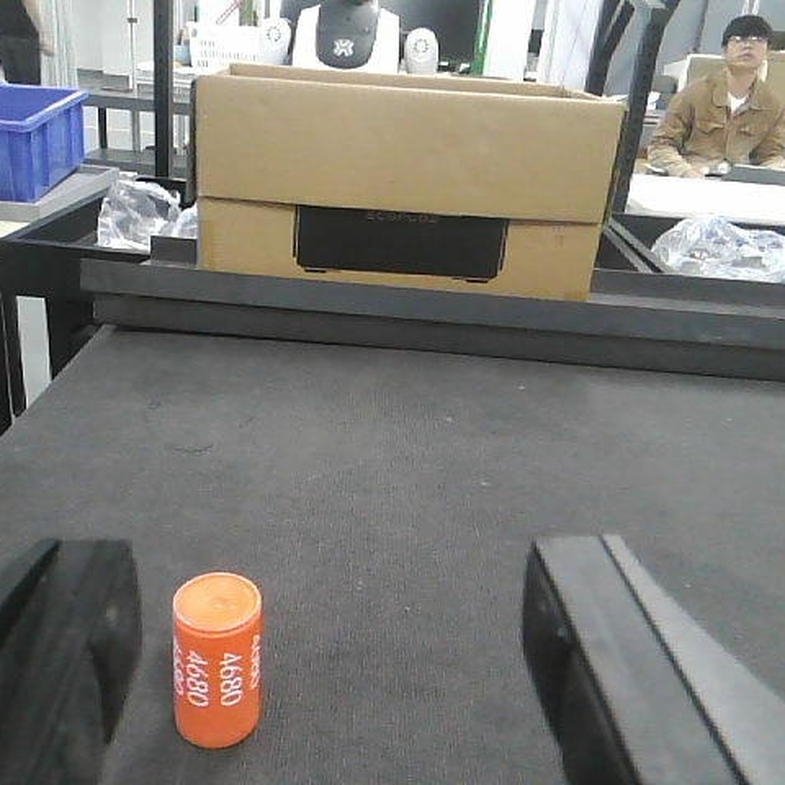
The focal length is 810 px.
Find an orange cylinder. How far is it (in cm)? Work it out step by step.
Position in the image: (216, 605)
Edge pixels: (217, 573), (217, 748)
Apparent span = 748 - 573 = 175 px
Physical span ≈ 8.5 cm
Depth = focal length * physical span / apparent span = 810 * 8.5 / 175 = 39.3 cm
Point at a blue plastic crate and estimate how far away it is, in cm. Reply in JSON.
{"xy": [5, 138], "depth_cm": 133.4}
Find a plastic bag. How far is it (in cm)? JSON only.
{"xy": [704, 246], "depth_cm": 151.8}
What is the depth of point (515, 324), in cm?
89.4
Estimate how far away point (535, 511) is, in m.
0.64
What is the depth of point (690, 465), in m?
0.73
